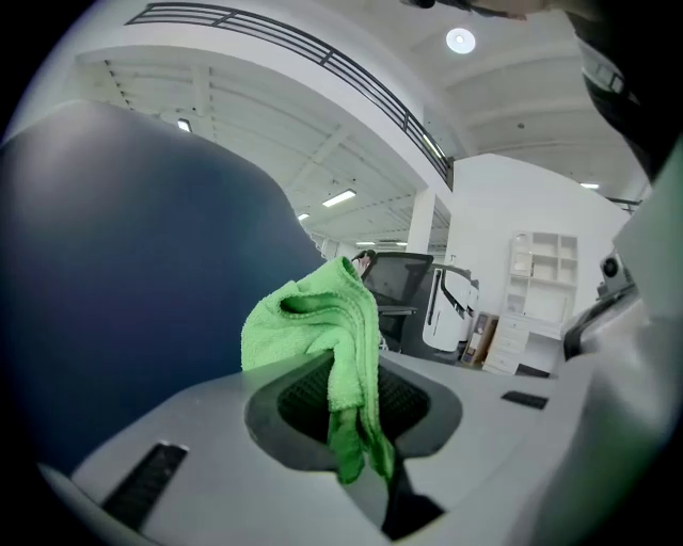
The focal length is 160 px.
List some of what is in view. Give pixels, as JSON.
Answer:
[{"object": "cloth", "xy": [319, 326]}]

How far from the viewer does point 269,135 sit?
78.36 inches

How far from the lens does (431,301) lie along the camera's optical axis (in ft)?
4.953

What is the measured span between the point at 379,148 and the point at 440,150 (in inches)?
81.02

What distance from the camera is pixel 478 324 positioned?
5.362 ft

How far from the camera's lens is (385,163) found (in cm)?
227.9

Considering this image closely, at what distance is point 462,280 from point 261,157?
3.859 m

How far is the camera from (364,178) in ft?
9.357

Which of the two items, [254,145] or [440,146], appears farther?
[440,146]

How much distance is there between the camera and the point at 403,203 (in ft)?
10.469

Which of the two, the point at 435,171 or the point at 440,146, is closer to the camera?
the point at 435,171

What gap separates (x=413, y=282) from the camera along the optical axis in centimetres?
88.6

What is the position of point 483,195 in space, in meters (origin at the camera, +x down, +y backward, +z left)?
(-1.458, -2.282, -2.622)

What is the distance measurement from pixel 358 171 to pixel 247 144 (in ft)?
6.967

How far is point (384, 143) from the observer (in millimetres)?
1594

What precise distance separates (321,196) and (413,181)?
8.282ft

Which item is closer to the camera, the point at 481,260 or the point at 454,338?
the point at 454,338

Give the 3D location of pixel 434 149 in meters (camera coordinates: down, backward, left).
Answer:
(-2.507, -2.533, -1.838)
